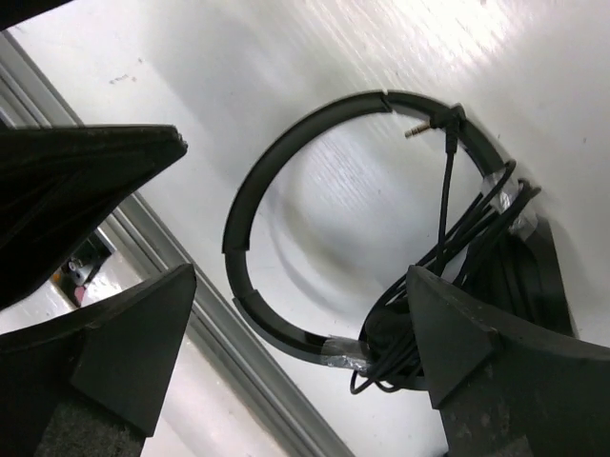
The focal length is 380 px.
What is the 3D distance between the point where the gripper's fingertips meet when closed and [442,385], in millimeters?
66

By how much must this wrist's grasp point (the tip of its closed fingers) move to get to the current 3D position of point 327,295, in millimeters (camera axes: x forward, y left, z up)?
(114, -16, -30)

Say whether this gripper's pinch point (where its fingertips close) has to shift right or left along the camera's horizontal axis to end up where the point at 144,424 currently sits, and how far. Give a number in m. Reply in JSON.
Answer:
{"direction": "left", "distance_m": 0.043}

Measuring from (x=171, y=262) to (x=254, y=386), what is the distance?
0.449 ft

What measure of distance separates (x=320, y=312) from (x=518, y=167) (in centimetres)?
16.0

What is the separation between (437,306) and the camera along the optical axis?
0.113m

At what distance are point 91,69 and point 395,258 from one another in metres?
0.268

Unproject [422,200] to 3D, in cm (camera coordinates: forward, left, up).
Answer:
(21.1, -6.2, 1.4)

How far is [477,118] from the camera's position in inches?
7.26

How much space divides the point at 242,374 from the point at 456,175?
0.857 ft

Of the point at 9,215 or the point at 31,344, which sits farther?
the point at 9,215

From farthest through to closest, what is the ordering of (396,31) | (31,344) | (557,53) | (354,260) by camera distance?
(354,260) > (396,31) > (557,53) > (31,344)

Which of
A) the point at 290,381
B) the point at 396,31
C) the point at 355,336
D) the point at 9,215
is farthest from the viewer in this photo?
the point at 290,381

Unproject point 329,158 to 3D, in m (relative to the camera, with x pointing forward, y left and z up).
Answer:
(0.226, -0.010, 0.041)

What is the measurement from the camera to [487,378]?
0.265ft

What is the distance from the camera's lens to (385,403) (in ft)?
0.900

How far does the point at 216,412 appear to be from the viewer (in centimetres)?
35.9

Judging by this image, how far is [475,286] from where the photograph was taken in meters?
0.156

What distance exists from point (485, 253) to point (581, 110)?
0.267ft

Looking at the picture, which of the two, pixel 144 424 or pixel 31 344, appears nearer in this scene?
pixel 31 344

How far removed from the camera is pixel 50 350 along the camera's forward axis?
6.9 cm

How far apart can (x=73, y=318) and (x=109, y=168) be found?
0.157 feet

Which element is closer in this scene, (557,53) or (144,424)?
(144,424)

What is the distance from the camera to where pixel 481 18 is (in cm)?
16.9

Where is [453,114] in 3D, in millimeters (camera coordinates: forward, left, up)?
(173, -65, 52)

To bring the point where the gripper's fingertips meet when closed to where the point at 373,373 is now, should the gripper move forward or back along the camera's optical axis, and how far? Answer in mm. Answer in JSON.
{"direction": "forward", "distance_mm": 33}

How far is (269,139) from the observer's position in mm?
240
